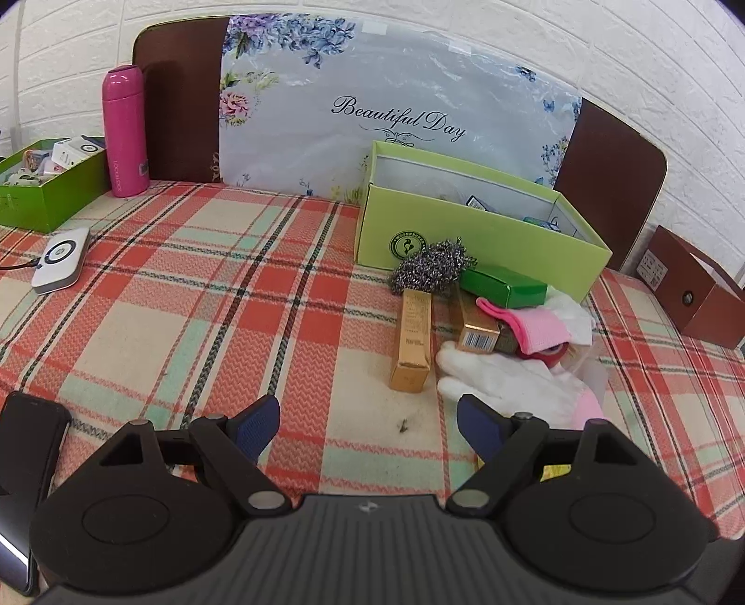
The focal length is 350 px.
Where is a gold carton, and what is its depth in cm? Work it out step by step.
Position in the image: (412, 339)
Edges: (398, 339), (431, 344)
Apparent size = sqrt((431 - 398)^2 + (344 - 339)^2) = 33 px
Real size ≈ 2.4 cm
Depth = focal length * real size / apparent size = 350 * 2.4 / 33 = 25.5 cm
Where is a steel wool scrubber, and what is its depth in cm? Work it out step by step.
Position in the image: (431, 267)
Edges: (416, 251), (445, 290)
Apparent size = sqrt((445 - 416)^2 + (290 - 251)^2) = 49 px
Real size ≈ 4.4 cm
Depth = focal length * real size / apparent size = 350 * 4.4 / 49 = 31.4 cm
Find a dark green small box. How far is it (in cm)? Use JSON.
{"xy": [505, 284], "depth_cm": 26.6}
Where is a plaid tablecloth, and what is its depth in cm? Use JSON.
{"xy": [195, 298], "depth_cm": 27.4}
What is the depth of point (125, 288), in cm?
26.2
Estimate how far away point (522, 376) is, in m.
0.238
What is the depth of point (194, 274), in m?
0.294
